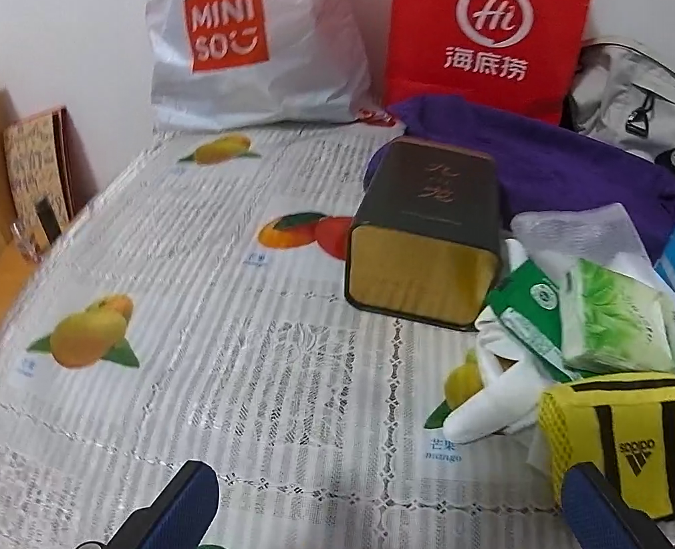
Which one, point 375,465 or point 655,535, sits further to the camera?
point 375,465

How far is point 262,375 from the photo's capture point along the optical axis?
0.21 m

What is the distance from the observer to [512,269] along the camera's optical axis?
219 mm

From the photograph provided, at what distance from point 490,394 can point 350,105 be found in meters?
0.37

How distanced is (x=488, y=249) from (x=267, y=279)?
137mm

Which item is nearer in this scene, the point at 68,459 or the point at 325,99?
the point at 68,459

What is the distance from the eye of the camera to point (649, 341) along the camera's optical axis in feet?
0.53

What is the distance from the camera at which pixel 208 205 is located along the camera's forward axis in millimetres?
329

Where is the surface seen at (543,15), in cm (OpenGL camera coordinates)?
(21.7, 31.4, -36.2)

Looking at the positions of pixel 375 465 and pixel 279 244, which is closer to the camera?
pixel 375 465

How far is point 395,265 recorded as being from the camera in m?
0.21

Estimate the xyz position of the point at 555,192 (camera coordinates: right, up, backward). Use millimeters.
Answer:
(209, 89, -359)

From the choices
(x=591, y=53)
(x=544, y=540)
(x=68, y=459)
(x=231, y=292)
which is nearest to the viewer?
(x=544, y=540)

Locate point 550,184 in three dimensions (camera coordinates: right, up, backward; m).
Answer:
(0.210, 0.099, -0.370)

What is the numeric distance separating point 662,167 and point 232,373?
0.54 m

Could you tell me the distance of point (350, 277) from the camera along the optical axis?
23.2 cm

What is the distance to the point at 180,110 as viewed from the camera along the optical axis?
1.422 ft

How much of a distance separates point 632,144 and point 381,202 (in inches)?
16.26

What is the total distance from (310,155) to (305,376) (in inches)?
9.91

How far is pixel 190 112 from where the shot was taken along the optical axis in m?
0.43

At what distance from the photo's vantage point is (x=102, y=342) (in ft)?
0.73

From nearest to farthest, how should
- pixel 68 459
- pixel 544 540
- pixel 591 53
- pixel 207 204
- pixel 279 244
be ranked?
pixel 544 540 → pixel 68 459 → pixel 279 244 → pixel 207 204 → pixel 591 53

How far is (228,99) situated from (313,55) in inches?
4.00
